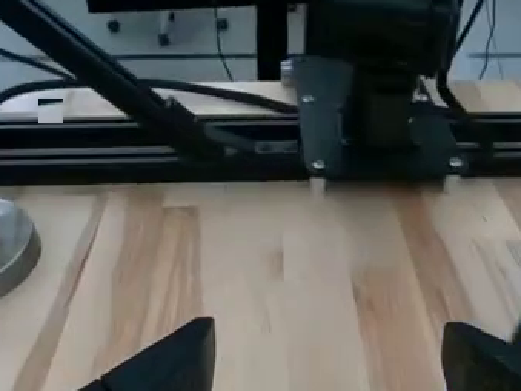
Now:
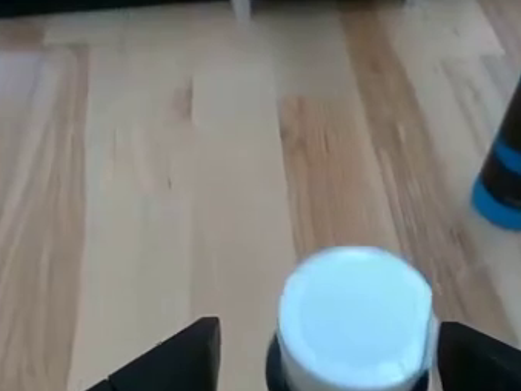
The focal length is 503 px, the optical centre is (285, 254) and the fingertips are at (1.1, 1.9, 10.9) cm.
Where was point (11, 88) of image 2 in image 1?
[141, 240]
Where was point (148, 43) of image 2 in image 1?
[244, 210]
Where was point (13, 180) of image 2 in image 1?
[147, 317]
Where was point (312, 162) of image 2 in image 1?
[380, 319]
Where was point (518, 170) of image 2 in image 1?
out of view
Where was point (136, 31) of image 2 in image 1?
[234, 200]
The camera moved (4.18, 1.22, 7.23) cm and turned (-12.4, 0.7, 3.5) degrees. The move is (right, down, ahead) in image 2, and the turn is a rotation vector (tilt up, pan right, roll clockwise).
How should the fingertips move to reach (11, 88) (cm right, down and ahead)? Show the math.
Same point in image 1: (141, 240)
Lens distortion: small
With the camera's turn undone = (141, 240) rotated by (12.4, -0.7, -3.5) degrees = (126, 138)
Shift in x = 126 - 11 = 115 px
Pixels from centre = 126 - 285 = -159 px
Depth = (focal length × move right - pixels from centre × move ahead) / shift = (503 × 4.18 - (-159) × 7.23) / 115 = (2102.54 - (-1149.57)) / 115 = 3252.11 / 115 = 28.3 cm
Right of the camera ≈ -15.6 cm
Down from the camera ≈ -9.4 cm
From the fingertips = (right, down, depth) - fingertips = (-15.6, -9.4, 28.3) - (1.1, 1.9, 10.9) = (-16.7, -11.3, 17.4) cm
Is that point where the fingertips would close? no
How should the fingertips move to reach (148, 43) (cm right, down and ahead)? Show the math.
Same point in image 1: (244, 210)
Lens distortion: small
With the camera's turn undone = (244, 210) rotated by (12.4, -0.7, -3.5) degrees = (230, 99)
Shift in x = 230 - 148 = 82 px
Pixels from centre = 230 - 285 = -55 px
Depth = (focal length × move right - pixels from centre × move ahead) / shift = (503 × 4.18 - (-55) × 7.23) / 82 = (2102.54 - (-397.65)) / 82 = 2500.19 / 82 = 30.5 cm
Right of the camera = (x - centre x) × depth / focal length = (148 - 285) × 30.5 / 503 = -8.3 cm
Down from the camera = (y - centre y) × depth / focal length = (43 - 254) × 30.5 / 503 = -12.8 cm
From the fingertips = (right, down, depth) - fingertips = (-8.3, -12.8, 30.5) - (1.1, 1.9, 10.9) = (-9.4, -14.7, 19.6) cm
Is that point where the fingertips would close? no
